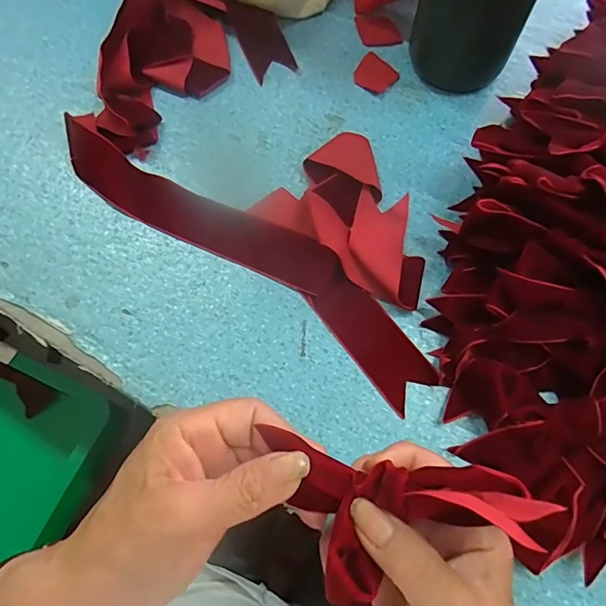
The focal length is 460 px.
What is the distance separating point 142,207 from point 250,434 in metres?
0.21

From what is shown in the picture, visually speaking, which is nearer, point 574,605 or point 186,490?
point 186,490

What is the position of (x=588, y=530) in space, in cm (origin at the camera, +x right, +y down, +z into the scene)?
(16.0, 12.7, 25.5)

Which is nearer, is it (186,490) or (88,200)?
(186,490)

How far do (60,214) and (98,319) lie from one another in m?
0.09

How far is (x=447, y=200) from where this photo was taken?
0.34 metres

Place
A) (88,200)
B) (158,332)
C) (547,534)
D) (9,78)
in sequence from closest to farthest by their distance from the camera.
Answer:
(547,534) → (158,332) → (88,200) → (9,78)

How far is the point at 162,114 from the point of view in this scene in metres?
0.38

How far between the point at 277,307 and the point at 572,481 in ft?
0.68

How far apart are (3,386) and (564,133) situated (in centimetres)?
64.2

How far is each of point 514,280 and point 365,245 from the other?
3.98 inches

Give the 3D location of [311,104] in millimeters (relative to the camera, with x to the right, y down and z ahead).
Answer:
(7, -166, 380)

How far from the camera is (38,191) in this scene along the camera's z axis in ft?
1.16

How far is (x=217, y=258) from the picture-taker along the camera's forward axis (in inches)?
12.97

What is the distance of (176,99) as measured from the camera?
384 mm

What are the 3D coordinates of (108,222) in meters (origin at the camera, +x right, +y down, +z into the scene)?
(-0.146, -0.061, 0.343)

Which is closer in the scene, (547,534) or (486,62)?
(547,534)

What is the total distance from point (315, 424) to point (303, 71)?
0.30 meters

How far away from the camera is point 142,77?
0.38 metres

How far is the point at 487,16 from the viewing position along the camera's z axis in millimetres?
333

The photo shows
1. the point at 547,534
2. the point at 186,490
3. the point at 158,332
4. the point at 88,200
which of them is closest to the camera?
the point at 186,490

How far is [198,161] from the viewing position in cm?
36.3

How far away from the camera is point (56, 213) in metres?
0.34
